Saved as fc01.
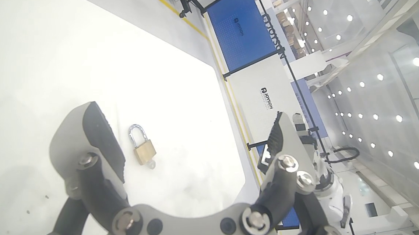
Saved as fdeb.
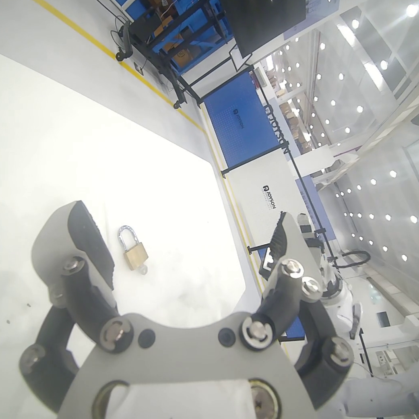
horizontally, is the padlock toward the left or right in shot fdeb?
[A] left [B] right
A
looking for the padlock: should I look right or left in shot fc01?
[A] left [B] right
A
